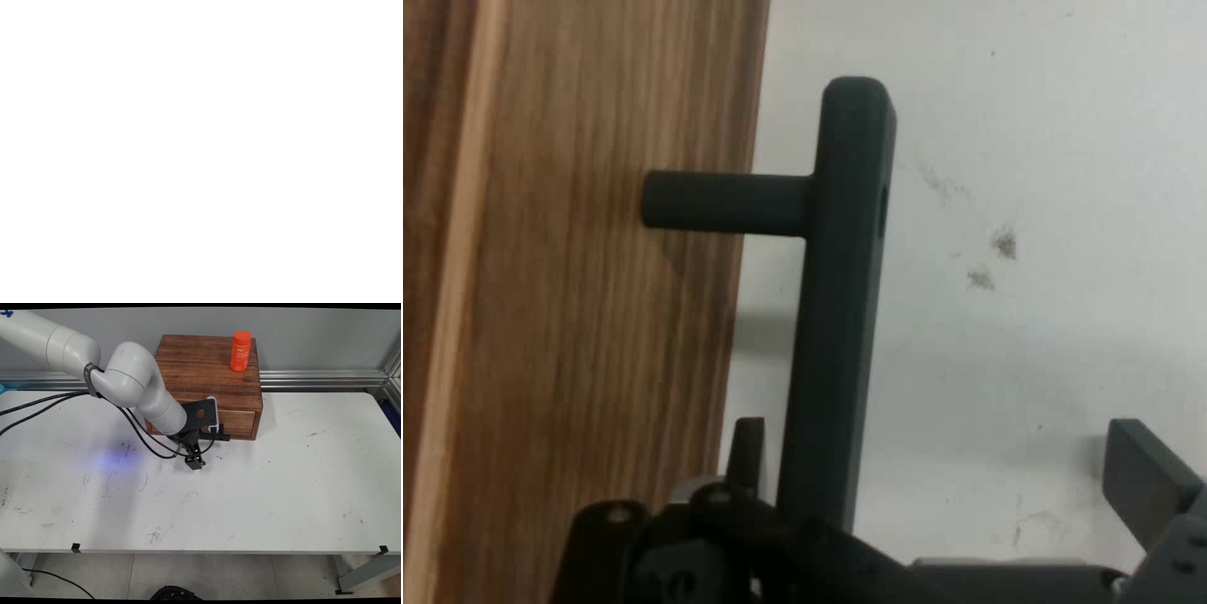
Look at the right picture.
Prompt: distance camera the spot at pixel (791, 264)
Response: 236 mm

Prompt: If I'm looking through this camera, how far away is the matte cylindrical drawer handle at (837, 289)?
Response: 153 mm

Prompt: Please tell me the depth of the spot at pixel (1015, 319) as seen from the camera.
Response: 215 mm

Prompt: Estimate the camera's range to the spot at pixel (643, 441).
Response: 186 mm

Prompt: Could you work out the distance between the spot at pixel (514, 86) and the matte cylindrical drawer handle at (837, 289)?
Response: 69 mm

Prompt: Is the spot at pixel (617, 421) nearer to the camera than the spot at pixel (726, 567), or the other way round?
Response: the spot at pixel (726, 567)

Prompt: Need depth of the spot at pixel (514, 86) from the camera.
Response: 131 mm

